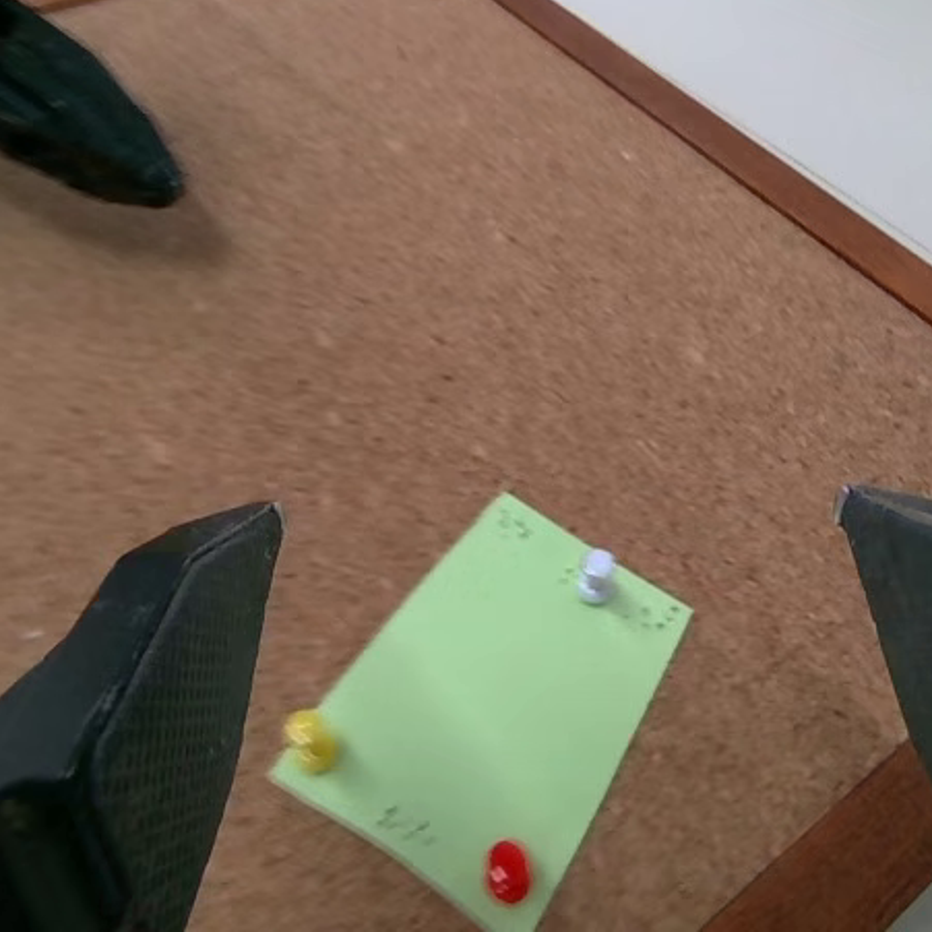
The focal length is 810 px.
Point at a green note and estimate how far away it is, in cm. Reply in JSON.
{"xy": [484, 720], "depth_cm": 15.5}
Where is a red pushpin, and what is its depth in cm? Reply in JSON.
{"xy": [507, 860], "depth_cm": 13.9}
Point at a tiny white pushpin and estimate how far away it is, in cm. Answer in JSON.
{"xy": [600, 565], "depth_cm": 16.2}
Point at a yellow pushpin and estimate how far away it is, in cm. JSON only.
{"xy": [315, 747], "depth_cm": 14.5}
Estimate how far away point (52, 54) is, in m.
0.204
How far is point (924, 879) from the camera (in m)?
0.142
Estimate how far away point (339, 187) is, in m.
0.247
